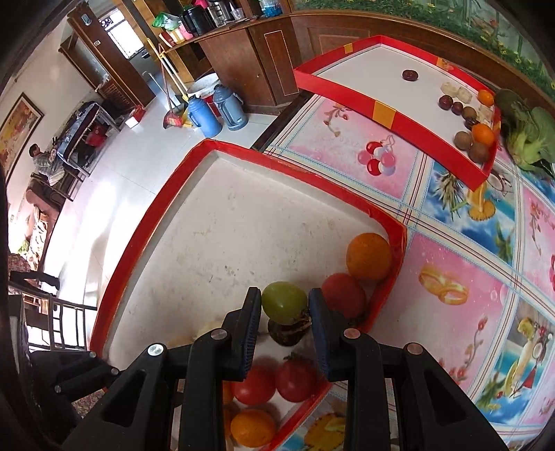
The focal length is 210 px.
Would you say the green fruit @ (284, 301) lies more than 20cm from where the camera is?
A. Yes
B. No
B
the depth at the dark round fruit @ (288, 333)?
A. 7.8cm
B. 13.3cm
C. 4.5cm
B
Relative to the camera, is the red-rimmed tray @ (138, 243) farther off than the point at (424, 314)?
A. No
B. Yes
B
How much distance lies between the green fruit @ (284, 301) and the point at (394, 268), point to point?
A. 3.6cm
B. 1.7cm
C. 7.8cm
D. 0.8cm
C
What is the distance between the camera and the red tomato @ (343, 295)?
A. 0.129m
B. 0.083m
A
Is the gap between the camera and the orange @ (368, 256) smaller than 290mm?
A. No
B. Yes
B
